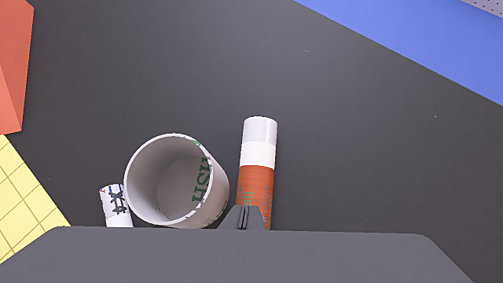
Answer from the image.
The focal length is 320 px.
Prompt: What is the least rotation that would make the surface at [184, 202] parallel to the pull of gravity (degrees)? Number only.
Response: 90

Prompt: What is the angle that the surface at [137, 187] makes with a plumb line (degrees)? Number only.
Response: 0

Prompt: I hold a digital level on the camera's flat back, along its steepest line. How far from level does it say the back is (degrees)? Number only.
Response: 20

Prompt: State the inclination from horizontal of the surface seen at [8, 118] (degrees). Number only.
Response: 29

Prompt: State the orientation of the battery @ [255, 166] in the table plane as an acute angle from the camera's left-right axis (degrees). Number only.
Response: 85

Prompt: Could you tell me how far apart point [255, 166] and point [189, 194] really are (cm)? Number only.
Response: 5

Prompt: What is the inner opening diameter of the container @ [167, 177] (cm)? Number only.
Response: 4

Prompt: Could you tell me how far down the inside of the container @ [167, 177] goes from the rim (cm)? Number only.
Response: 4

